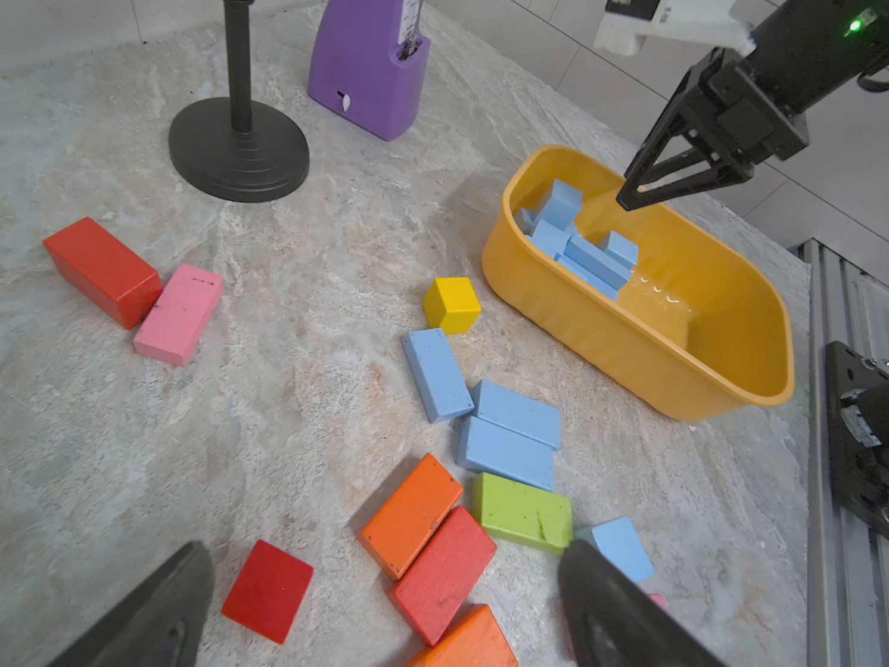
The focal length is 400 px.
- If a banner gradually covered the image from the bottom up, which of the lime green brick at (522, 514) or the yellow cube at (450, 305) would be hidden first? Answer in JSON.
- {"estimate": "the lime green brick"}
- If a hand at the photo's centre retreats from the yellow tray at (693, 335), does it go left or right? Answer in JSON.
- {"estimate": "left"}
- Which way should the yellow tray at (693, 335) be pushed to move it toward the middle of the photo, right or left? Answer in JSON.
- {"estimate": "left"}
